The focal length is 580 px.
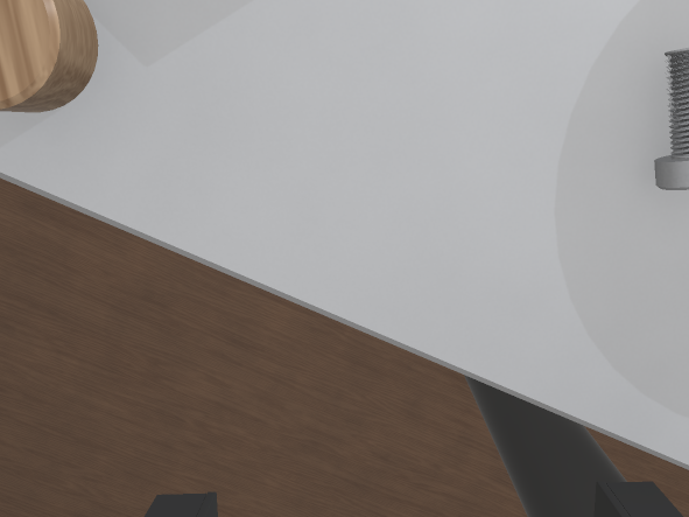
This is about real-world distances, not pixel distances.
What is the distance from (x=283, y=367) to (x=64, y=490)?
369 millimetres

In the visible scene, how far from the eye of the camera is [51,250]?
787 mm

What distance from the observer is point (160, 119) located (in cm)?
14.2

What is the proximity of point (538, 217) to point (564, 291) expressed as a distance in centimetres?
2.2

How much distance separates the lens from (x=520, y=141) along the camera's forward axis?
14.2cm

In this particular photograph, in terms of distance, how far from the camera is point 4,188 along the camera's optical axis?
0.77 m

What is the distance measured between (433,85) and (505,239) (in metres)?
0.04

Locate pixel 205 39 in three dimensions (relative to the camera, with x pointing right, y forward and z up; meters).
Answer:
(-0.032, 0.138, 0.051)

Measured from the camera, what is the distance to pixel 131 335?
2.664 ft

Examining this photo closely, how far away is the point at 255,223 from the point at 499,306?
6.7cm

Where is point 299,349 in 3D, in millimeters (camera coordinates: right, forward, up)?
(-62, 814, -127)

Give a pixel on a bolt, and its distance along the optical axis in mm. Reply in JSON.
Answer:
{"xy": [688, 131], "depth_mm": 131}

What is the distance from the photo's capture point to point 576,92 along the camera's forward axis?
139 mm

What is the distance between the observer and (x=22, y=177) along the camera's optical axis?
0.15 m

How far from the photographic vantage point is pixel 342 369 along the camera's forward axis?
32.26 inches
